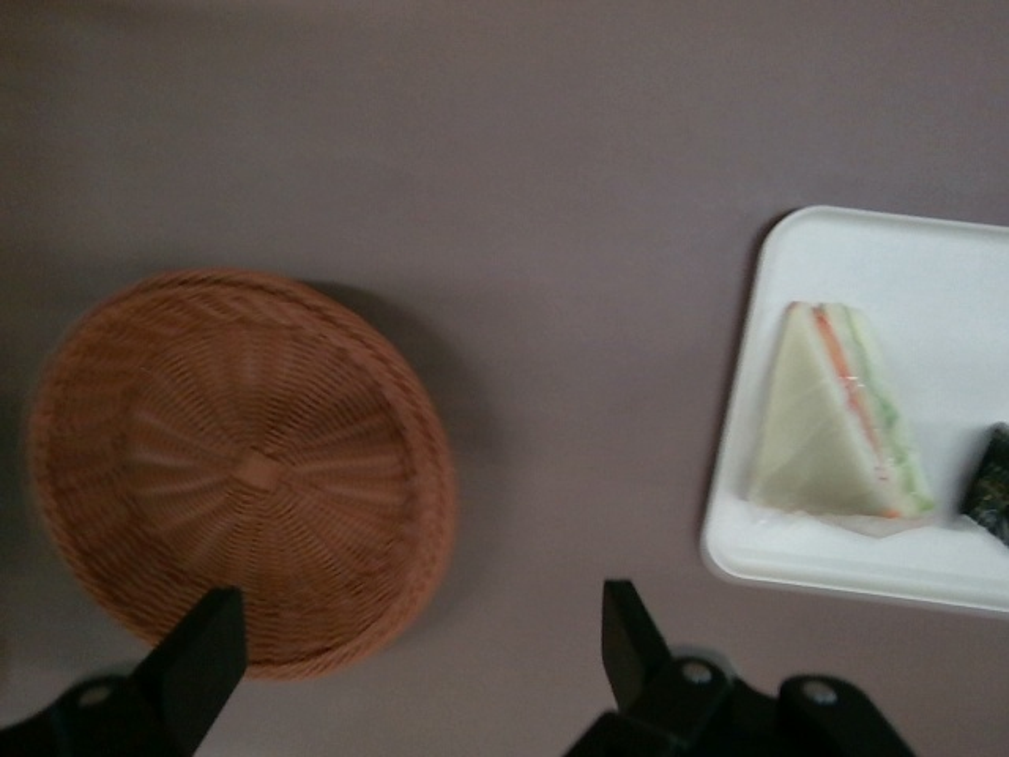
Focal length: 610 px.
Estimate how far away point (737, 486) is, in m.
0.438
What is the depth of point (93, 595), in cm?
43.2
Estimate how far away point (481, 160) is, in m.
0.403
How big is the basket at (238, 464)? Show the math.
Physical size ≈ 28.6 cm
Opposite edges: (119, 295), (370, 653)
Size in the image = √((370 - 119)² + (653 - 295)²) = 437 px
